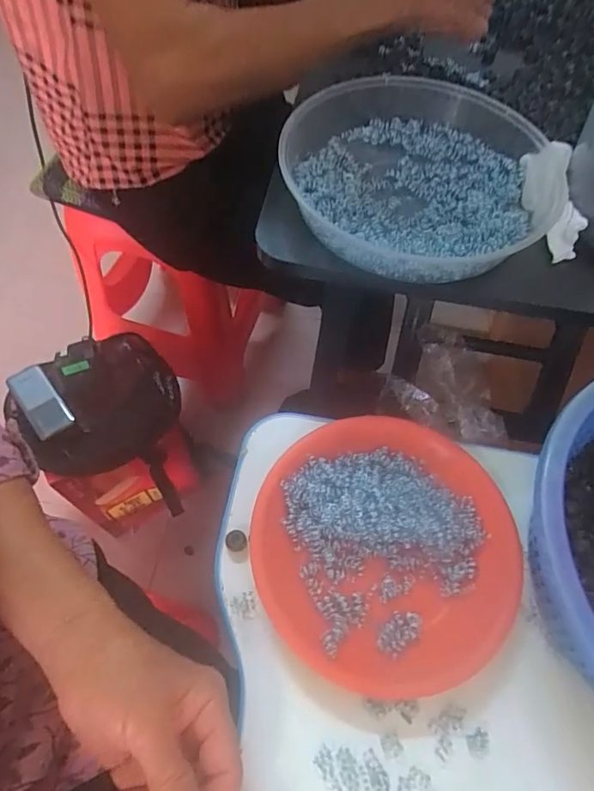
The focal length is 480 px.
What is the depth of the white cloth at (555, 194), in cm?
40.8
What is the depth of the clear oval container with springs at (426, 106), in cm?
41.6
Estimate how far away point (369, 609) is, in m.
0.34
